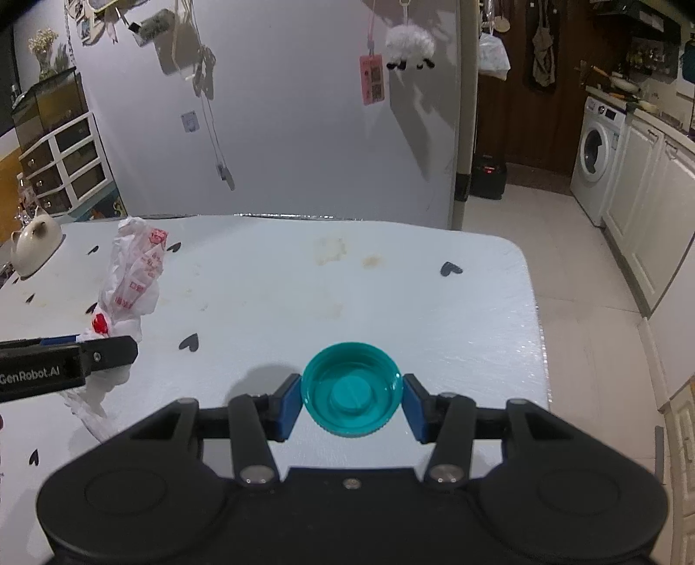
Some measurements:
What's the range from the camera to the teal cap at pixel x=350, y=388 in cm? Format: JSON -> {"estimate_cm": 13.0}
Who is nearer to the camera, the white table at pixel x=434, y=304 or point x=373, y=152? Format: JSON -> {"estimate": "white table at pixel x=434, y=304"}
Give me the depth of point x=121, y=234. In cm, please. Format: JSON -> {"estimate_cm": 17.9}
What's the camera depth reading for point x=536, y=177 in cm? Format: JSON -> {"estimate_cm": 221.0}
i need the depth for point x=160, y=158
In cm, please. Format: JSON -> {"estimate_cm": 77.8}
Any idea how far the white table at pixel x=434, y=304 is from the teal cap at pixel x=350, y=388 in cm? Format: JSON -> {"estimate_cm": 22.4}
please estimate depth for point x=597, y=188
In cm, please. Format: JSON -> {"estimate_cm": 161.5}
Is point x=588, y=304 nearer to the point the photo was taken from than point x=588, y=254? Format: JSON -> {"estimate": true}
